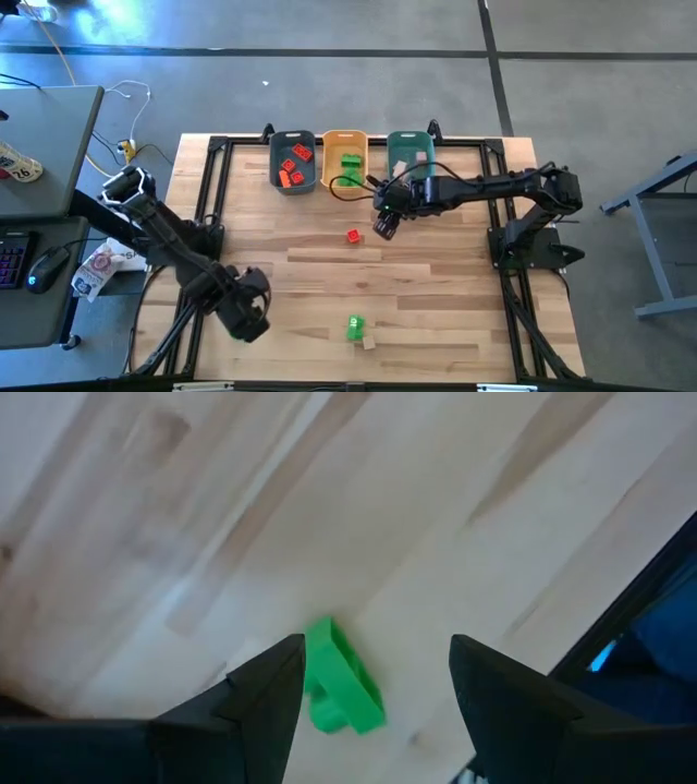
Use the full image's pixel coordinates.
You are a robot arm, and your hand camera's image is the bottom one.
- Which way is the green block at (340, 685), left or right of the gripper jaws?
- Left.
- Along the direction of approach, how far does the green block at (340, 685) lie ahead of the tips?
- Approximately 6.5 cm.
